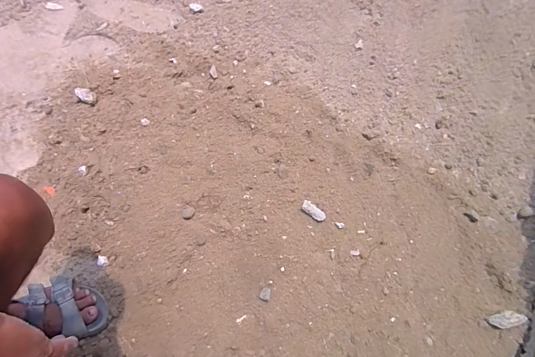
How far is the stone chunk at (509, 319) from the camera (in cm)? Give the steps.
Edge pixels: (489, 325), (525, 315)
Actual size ≈ 7.7 cm
Size in pixels = √((525 − 489)² + (325 − 315)²) = 37 px
Focal length ≈ 320 px
Depth = focal length × actual size ÷ size in pixels = 320 × 7.7 ÷ 37 = 66.6 cm
